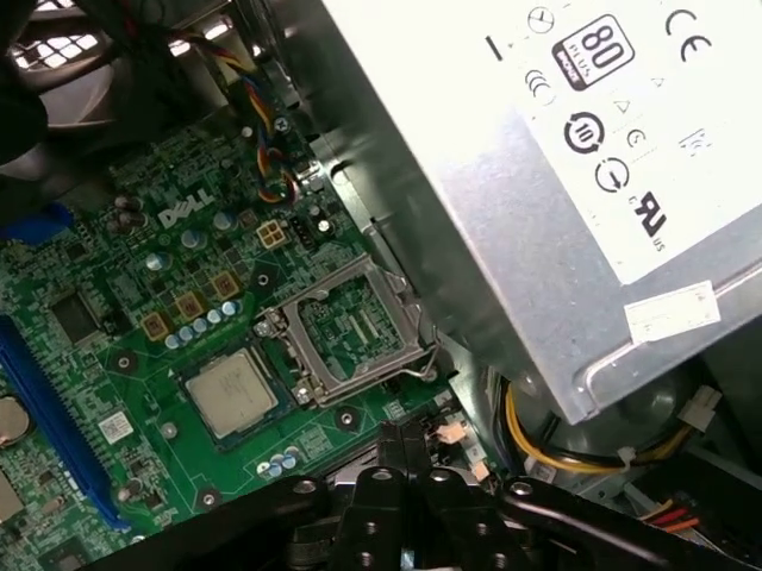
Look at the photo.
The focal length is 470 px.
Jaw opening for the chip at pixel (73, 314) (metres)?
=> Side to side, the width of the chip at pixel (73, 314) is about 0.015 m.
Whats the length of the chip at pixel (73, 314)
(in metres)
=> The true length of the chip at pixel (73, 314), not its pixel size, is 0.021 m.
